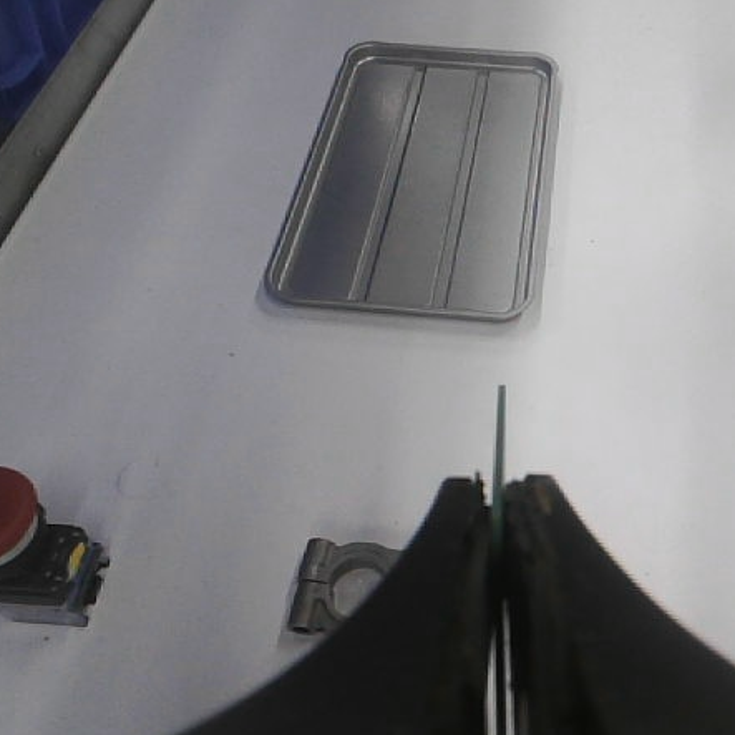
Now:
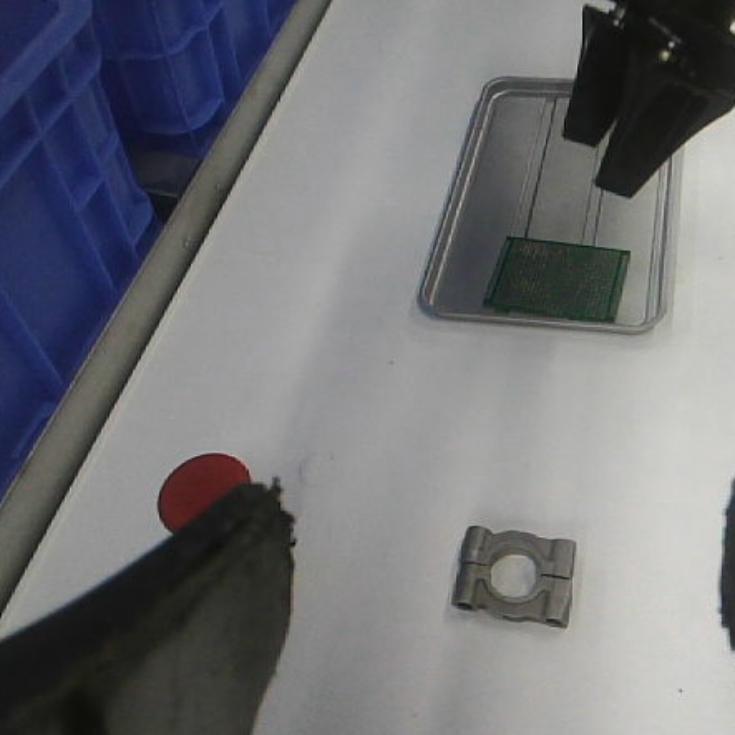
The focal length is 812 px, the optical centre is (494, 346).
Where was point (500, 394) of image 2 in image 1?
[352, 389]
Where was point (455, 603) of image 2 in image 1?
[291, 627]
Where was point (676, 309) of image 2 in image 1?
[545, 296]
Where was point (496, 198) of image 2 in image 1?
[357, 173]
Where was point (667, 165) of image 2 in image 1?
[541, 141]
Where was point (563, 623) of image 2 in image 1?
hidden
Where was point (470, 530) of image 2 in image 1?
[311, 543]
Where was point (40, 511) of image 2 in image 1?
out of view
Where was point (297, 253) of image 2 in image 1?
[128, 230]
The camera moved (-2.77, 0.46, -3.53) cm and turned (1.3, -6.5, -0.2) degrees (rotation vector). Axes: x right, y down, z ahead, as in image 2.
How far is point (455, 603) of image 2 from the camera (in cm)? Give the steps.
In image 1: (291, 627)
Lens distortion: small
Corrected for the turn = (291, 627) rotated by (-1.3, 6.5, 0.2) degrees = (384, 641)
Shift in x = 384 − 455 = -71 px
Pixels from centre = 384 − 494 = -110 px
Depth = (focal length × move right − pixels from centre × move ahead) / shift = (812 × (-2.77) − (-110) × (-3.53)) / (-71) = (-2249.24 − 388.3) / (-71) = -2637.54 / (-71) = 37.1 cm
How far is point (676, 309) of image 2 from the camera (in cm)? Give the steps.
In image 1: (545, 296)
Lens distortion: small
Corrected for the turn = (545, 296) rotated by (-1.3, 6.5, 0.2) degrees = (639, 314)
Shift in x = 639 − 676 = -37 px
Pixels from centre = 639 − 494 = 145 px
Depth = (focal length × move right − pixels from centre × move ahead) / shift = (812 × (-2.77) − 145 × (-3.53)) / (-37) = (-2249.24 − (-511.85)) / (-37) = -1737.39 / (-37) = 47.0 cm
